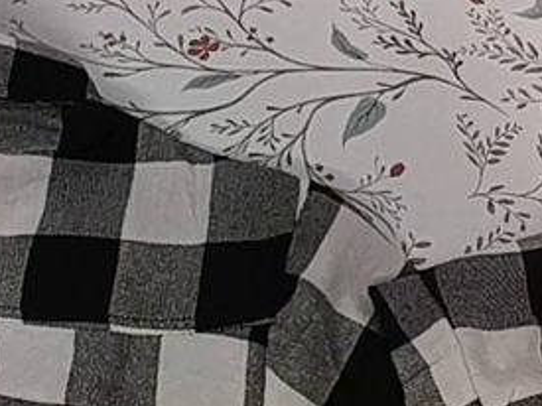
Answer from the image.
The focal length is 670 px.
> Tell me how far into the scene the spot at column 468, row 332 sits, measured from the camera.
The depth is 25.4 centimeters.
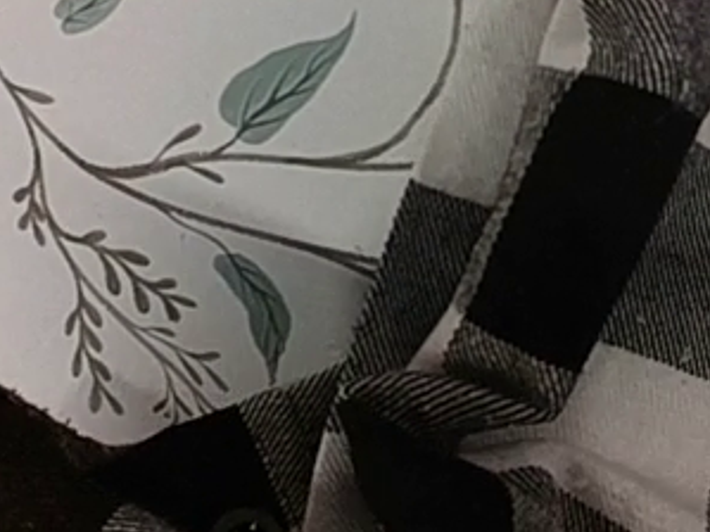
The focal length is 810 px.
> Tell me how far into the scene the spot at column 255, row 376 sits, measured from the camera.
The depth is 16.2 centimeters.
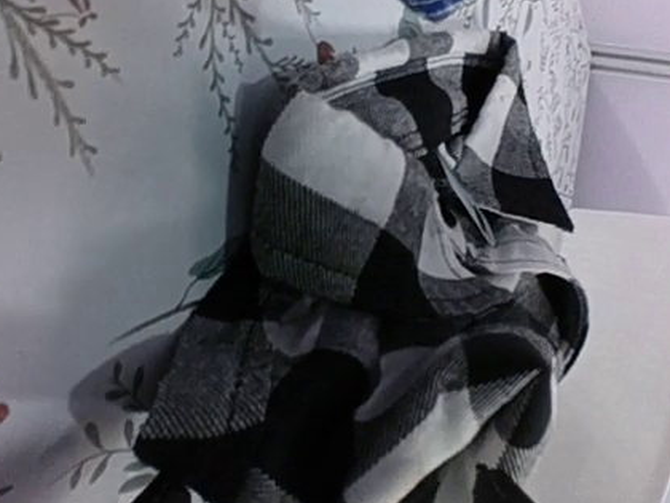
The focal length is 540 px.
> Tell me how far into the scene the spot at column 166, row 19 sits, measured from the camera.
The depth is 9.2 centimeters.
